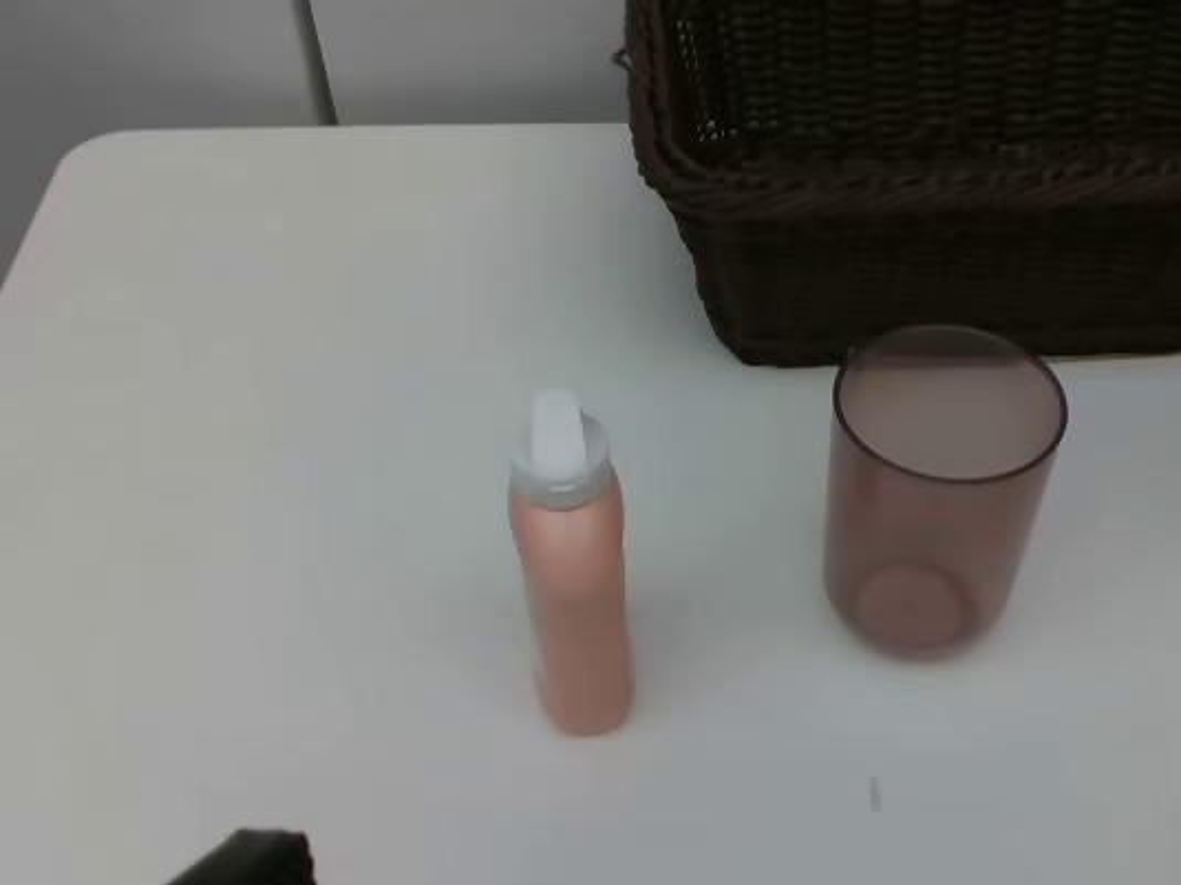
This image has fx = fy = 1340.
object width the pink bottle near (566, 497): 2.9 cm
